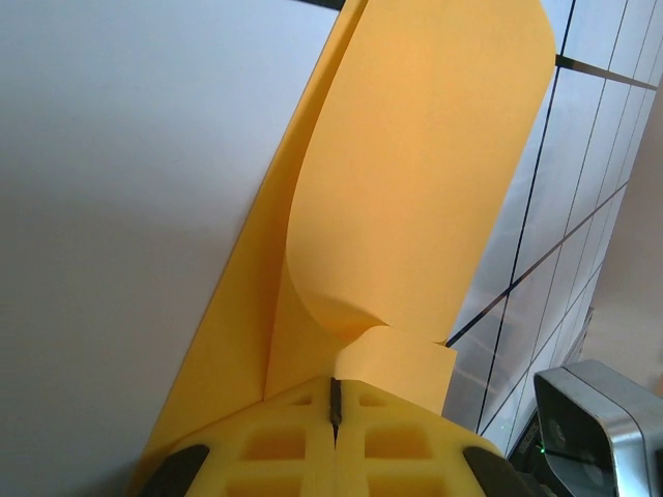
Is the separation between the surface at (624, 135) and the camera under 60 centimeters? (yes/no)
Yes
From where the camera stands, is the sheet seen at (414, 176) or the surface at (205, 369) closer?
The surface at (205, 369)
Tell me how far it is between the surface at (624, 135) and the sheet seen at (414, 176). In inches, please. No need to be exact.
About 14 inches
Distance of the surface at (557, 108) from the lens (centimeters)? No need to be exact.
About 17 centimeters
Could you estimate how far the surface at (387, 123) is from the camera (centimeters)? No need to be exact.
About 8 centimeters
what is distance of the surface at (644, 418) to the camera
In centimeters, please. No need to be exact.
About 12 centimeters
